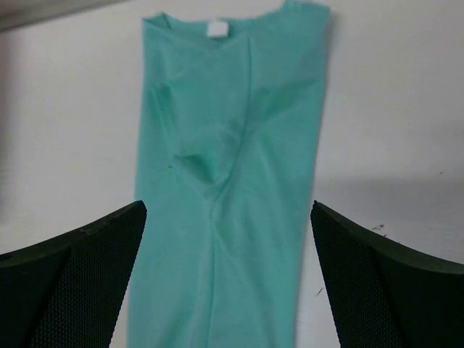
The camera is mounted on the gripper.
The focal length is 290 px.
Operator: Depth reading at the teal cloth @ 233,103? A rough figure will do.
Robot: I'd say 0.32 m.
